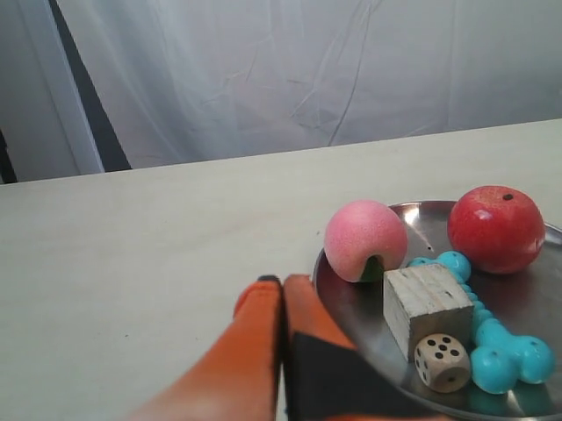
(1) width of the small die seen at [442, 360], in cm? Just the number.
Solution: 3.7
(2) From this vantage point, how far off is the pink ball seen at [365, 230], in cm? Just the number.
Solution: 37.9
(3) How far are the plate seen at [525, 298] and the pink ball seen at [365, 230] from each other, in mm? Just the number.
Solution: 148
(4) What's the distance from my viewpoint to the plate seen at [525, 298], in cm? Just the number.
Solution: 37.6
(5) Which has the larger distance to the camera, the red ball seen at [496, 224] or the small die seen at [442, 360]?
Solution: red ball
